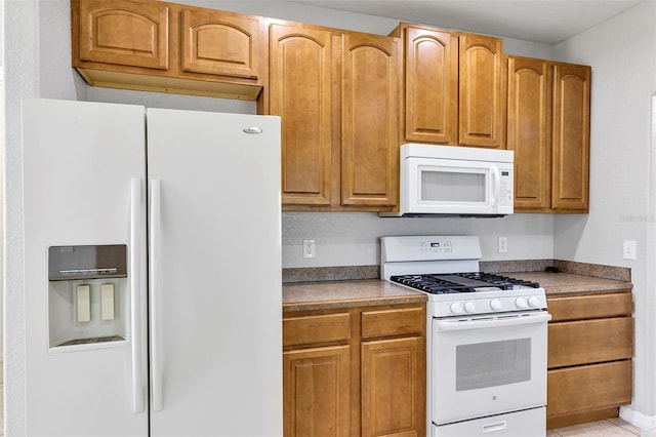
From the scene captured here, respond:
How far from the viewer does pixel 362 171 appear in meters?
2.50

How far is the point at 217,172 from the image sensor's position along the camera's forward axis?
1752 mm

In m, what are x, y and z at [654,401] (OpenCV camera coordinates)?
(2.05, 1.15, 2.61)

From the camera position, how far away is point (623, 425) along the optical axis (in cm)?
269

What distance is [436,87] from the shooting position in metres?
2.62

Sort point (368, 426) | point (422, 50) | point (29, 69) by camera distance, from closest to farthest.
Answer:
point (29, 69) < point (368, 426) < point (422, 50)

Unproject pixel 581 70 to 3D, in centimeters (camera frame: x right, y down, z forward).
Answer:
(183, -107, 300)

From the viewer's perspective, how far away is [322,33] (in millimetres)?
2424

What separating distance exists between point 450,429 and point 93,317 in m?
1.84

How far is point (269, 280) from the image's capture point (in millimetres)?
1833

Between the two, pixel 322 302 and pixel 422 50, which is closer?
pixel 322 302

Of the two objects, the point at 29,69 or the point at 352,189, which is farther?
the point at 352,189

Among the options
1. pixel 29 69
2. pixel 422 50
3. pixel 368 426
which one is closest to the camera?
pixel 29 69

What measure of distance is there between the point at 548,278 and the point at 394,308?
4.51 feet

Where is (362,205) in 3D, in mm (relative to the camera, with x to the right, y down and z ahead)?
(207, -77, 2508)

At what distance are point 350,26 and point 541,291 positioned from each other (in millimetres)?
2073

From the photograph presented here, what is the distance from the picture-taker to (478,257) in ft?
9.78

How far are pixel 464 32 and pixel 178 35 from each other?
6.29ft

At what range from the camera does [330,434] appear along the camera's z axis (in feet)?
6.94

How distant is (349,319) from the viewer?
2.15 meters

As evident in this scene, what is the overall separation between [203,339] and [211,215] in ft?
1.69

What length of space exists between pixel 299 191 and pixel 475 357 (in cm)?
133
